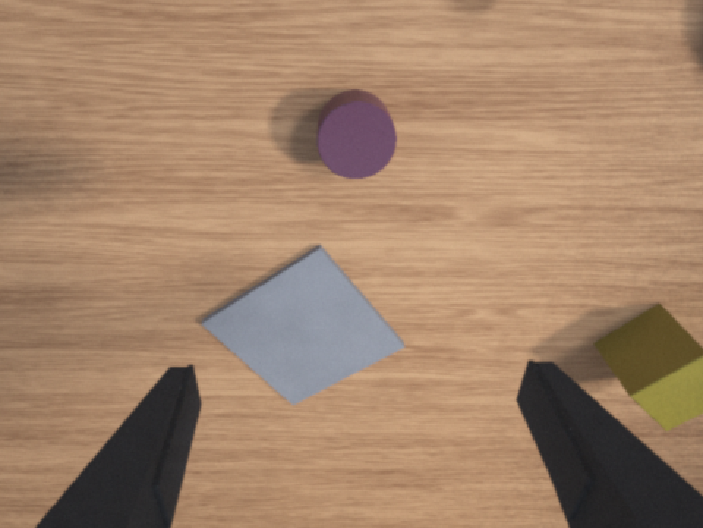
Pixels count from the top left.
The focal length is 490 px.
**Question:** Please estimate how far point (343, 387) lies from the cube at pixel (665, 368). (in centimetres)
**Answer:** Around 18.6 centimetres

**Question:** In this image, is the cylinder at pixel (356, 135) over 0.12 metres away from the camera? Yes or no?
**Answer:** Yes

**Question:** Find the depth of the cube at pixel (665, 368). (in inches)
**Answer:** Around 10.7 inches

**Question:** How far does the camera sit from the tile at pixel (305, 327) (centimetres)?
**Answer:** Around 29.0 centimetres

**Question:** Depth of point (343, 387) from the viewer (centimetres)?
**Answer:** Around 32.7 centimetres

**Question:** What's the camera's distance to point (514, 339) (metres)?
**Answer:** Around 0.310 metres

